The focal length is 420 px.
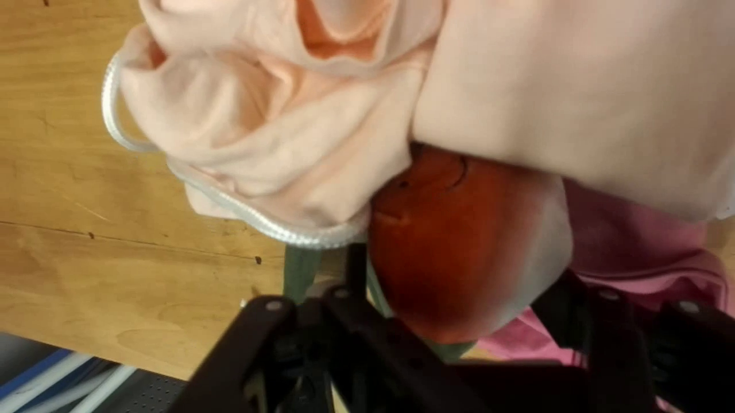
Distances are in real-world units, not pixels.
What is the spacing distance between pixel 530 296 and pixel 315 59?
0.319ft

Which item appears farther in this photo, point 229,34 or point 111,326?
point 111,326

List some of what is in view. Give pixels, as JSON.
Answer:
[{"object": "cord", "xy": [281, 229]}]

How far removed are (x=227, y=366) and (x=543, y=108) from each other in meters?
0.104

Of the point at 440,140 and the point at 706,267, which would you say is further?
the point at 706,267

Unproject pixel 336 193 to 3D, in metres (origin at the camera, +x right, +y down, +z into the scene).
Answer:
(-0.010, -0.005, 0.128)

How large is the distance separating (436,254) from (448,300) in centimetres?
1.5

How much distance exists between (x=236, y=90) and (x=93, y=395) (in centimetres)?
105.7

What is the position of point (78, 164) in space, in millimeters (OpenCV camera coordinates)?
(-211, -32, 306)

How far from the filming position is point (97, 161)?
297mm

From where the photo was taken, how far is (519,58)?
0.113 metres

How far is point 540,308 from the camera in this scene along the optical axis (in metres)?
0.147

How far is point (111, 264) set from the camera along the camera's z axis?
0.346 metres

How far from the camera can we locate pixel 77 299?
1.272ft

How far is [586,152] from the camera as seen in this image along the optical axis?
0.117 meters

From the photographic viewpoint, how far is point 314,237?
129 millimetres

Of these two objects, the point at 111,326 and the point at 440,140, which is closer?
the point at 440,140

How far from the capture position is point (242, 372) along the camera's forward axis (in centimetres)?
8.9
